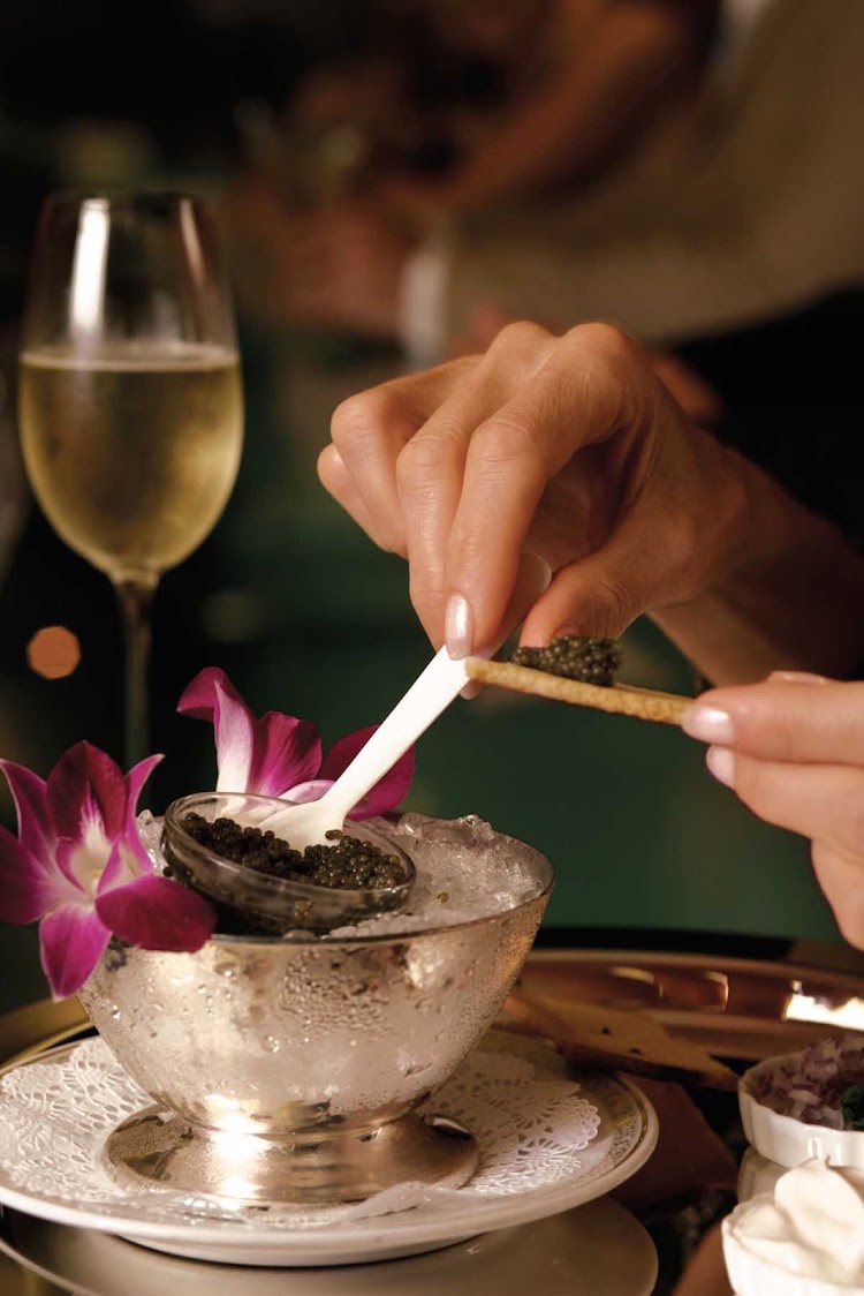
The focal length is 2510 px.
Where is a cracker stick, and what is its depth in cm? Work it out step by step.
Position in the image: (582, 691)
Edges: (465, 668), (683, 711)
Span in the image = sqrt((683 - 465)**2 + (711 - 668)**2) = 222 px
Actual span ~ 5.1 cm
Distance = focal length * actual span / span in the image = 2510 * 5.1 / 222 = 57.7 cm
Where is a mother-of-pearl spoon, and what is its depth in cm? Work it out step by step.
Position in the image: (402, 724)
Edges: (293, 844), (547, 564)
Span in the image = sqrt((547 - 293)**2 + (844 - 564)**2) = 378 px
Actual span ~ 9.4 cm
Distance = focal length * actual span / span in the image = 2510 * 9.4 / 378 = 62.4 cm
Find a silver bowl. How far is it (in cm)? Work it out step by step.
Position in the image: (305, 1054)
Edges: (112, 1136), (512, 984)
Span in the image = sqrt((512 - 112)**2 + (1136 - 984)**2) = 428 px
Actual span ~ 9.6 cm
Distance = focal length * actual span / span in the image = 2510 * 9.6 / 428 = 56.3 cm
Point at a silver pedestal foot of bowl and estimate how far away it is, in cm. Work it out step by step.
Position in the image: (288, 1159)
Edges: (104, 1157), (477, 1159)
Span in the image = sqrt((477 - 104)**2 + (1159 - 1157)**2) = 373 px
Actual span ~ 8.6 cm
Distance = focal length * actual span / span in the image = 2510 * 8.6 / 373 = 57.9 cm
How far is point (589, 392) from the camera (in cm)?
71.8
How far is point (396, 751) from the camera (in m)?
0.624
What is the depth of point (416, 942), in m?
0.550
